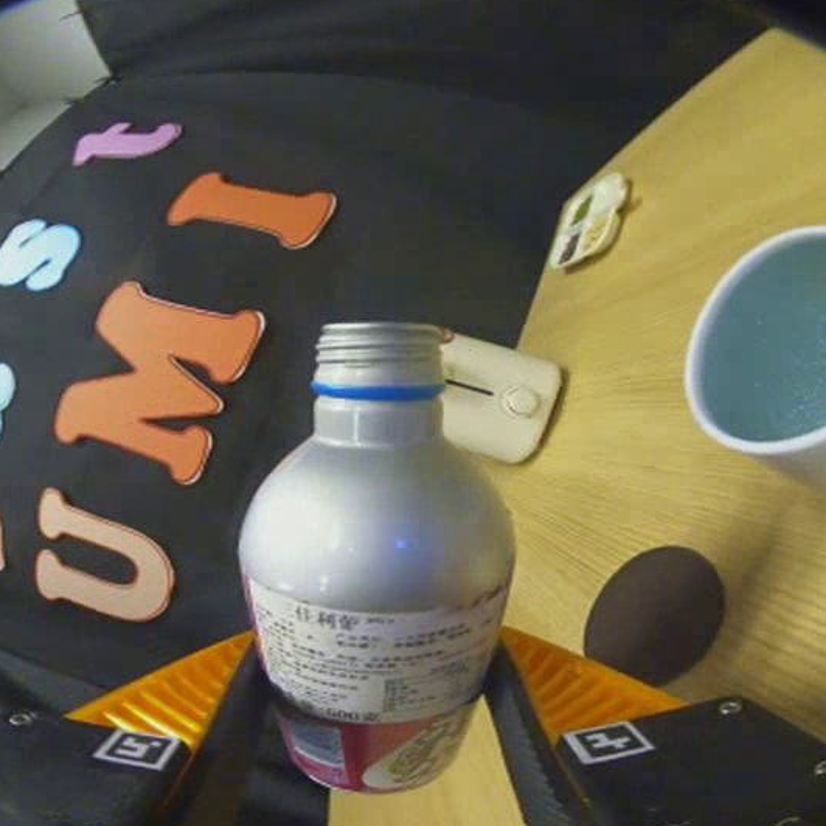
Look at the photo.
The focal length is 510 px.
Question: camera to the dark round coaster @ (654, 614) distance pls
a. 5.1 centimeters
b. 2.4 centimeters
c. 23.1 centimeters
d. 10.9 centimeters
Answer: c.

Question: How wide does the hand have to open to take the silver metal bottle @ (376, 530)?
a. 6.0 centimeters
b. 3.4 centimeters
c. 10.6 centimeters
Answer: a.

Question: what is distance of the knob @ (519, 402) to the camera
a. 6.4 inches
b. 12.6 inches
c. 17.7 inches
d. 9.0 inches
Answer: c.

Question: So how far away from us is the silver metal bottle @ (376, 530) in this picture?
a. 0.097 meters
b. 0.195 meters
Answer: a.

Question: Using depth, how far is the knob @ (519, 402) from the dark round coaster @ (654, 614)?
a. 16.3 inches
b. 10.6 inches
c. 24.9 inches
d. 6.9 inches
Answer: b.

